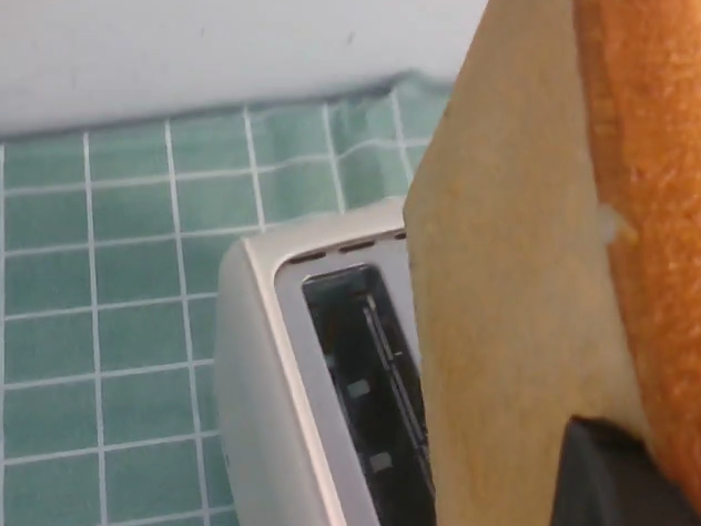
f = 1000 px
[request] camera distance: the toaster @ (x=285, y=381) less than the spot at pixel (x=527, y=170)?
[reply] No
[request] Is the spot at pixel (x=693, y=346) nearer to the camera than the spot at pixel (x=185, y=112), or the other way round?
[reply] The spot at pixel (x=693, y=346)
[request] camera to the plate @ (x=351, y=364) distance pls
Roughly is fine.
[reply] No plate in this image
